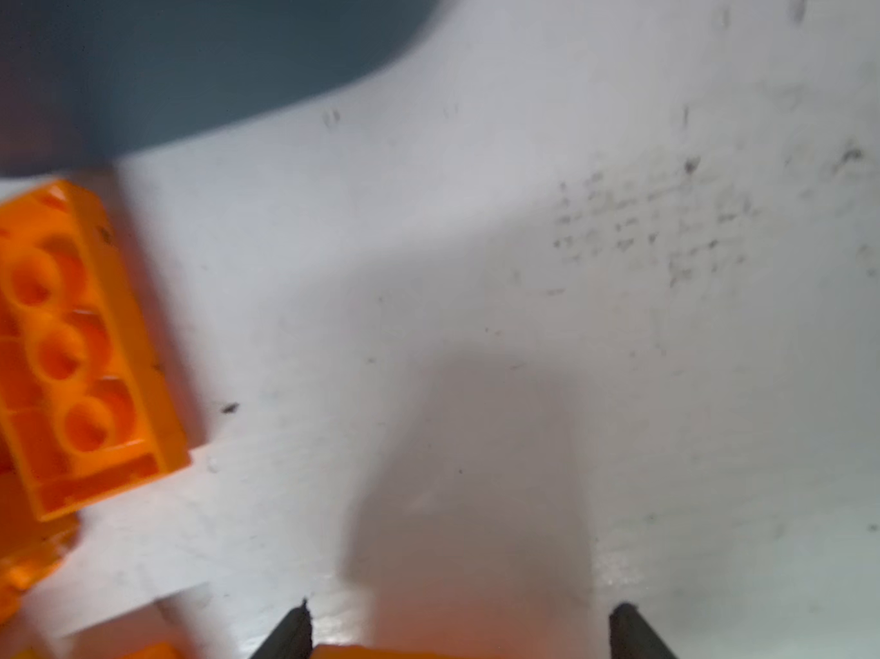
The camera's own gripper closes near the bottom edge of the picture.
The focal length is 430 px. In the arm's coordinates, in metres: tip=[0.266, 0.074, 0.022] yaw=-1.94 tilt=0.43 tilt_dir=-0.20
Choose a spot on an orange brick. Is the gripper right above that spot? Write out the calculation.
Orange brick: at (32, 259)
Spot straight below the gripper: (467, 596)
Error right in the picture ~ -0.099 m
Error up in the picture ~ 0.075 m
Picture right, in the arm's axes = (cos(yaw), sin(yaw)) = (cos(-1.94), sin(-1.94)) = (-0.361, -0.933)
Picture up, in the arm's axes = (-sin(yaw), cos(yaw)) = (0.933, -0.361)
Move = error right * picture right + error up * picture up = -0.099 * (-0.361, -0.933) + 0.075 * (0.933, -0.361) = (0.106, 0.065) m
Goal = tip + move = (0.266, 0.074) + (0.106, 0.065) = (0.372, 0.139) m
Length of the move = sqrt(0.106**2 + 0.065**2) = 0.124 m
Lined up (within 0.02 m)? 0.124 >= 0.02, so no
